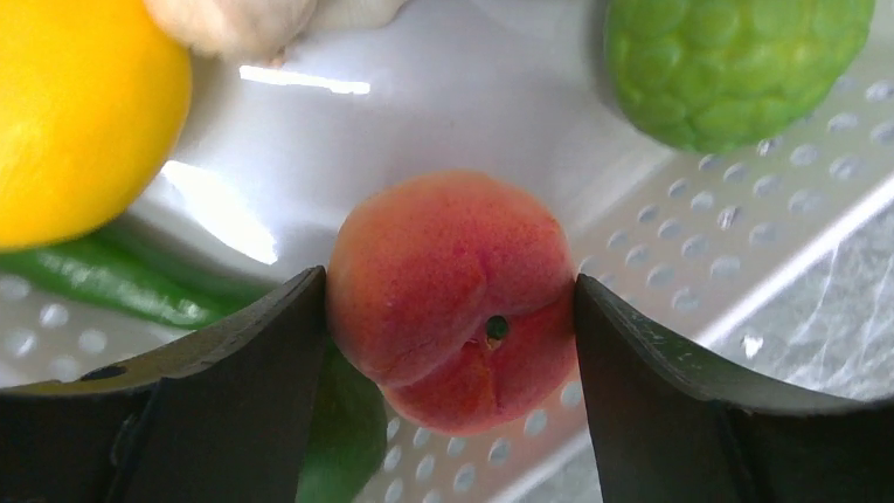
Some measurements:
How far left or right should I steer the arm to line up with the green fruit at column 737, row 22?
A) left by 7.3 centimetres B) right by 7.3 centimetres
B)
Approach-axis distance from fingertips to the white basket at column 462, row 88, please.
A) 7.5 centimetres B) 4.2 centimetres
A)
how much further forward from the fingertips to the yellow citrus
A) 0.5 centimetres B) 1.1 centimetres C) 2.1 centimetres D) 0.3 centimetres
C)
